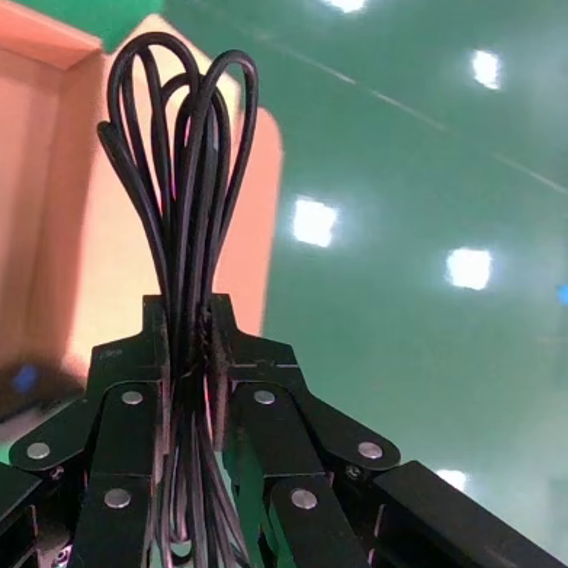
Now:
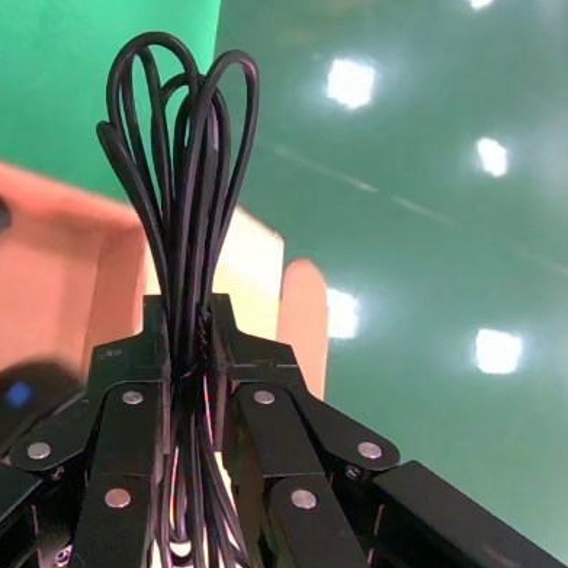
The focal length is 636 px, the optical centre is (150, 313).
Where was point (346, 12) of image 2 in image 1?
out of view
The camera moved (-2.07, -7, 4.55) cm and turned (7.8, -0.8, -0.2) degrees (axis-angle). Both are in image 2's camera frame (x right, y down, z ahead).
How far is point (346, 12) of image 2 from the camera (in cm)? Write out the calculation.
Same point in image 1: out of view, so can't triangulate
Depth by eye ~ 65.5 cm
